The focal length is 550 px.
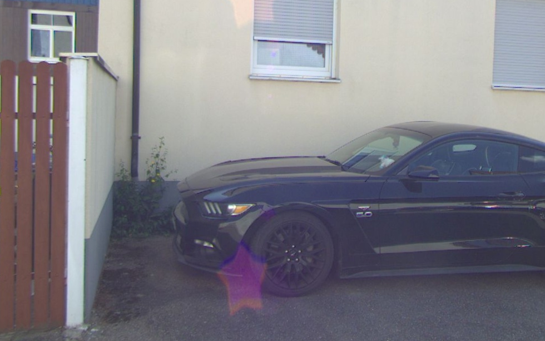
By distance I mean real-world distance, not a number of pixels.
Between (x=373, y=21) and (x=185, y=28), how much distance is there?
2.39 meters

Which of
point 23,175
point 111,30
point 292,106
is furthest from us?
point 292,106

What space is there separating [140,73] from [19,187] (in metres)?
3.19

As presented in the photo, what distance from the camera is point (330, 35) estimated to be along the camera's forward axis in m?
6.95

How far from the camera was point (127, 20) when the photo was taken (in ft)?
20.5

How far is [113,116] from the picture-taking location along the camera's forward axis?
6363 mm

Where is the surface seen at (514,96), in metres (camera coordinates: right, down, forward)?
(3.33, -0.98, 7.49)

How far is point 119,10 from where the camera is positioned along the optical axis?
20.3 ft

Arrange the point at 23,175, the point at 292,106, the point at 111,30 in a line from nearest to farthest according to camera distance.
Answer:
the point at 23,175
the point at 111,30
the point at 292,106

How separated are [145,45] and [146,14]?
0.35m

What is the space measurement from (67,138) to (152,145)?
3.06 meters

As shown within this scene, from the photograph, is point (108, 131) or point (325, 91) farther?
point (325, 91)

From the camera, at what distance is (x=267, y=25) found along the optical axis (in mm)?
6731

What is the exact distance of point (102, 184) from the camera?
215 inches

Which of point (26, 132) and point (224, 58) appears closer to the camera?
point (26, 132)

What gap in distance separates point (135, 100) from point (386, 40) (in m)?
3.25

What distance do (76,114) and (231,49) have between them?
3.32m

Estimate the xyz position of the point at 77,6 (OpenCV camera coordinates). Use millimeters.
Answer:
(-5561, -4478, 15240)

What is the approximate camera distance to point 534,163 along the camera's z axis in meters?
4.81

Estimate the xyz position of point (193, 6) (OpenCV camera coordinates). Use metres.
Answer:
(-0.94, -1.86, 6.37)

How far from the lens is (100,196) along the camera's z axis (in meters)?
5.19

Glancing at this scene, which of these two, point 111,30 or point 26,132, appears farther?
point 111,30

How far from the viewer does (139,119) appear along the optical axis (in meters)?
6.40
